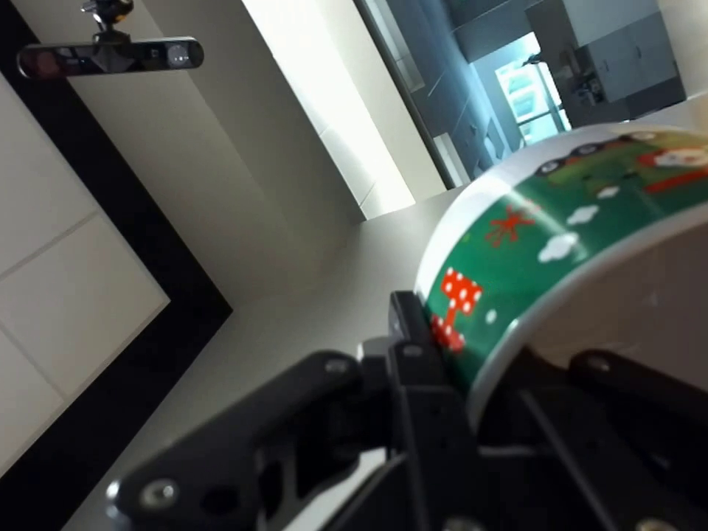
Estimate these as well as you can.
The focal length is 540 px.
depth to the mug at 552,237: 11.5 centimeters
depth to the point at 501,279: 12.0 centimeters
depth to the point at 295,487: 10.8 centimeters
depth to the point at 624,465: 8.5 centimeters
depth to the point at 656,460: 10.9 centimeters
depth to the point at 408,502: 8.4 centimeters
